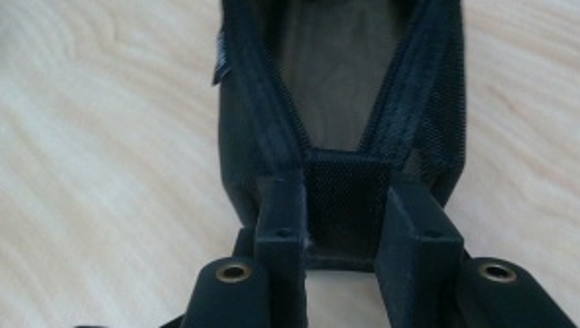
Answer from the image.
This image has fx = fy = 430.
Compared to the point at (x=36, y=268), how much farther from the lens is the point at (x=38, y=175)?
Answer:
approx. 0.032 m
Less than 0.1 m between the lens and the point at (x=38, y=217)? Yes or no?
Answer:
no
need distance the point at (x=38, y=217) to the point at (x=38, y=175)
Answer:
approx. 0.025 m
Would the point at (x=73, y=2) be farther from the viewpoint than the point at (x=522, y=321)? Yes or no?
Answer:
yes
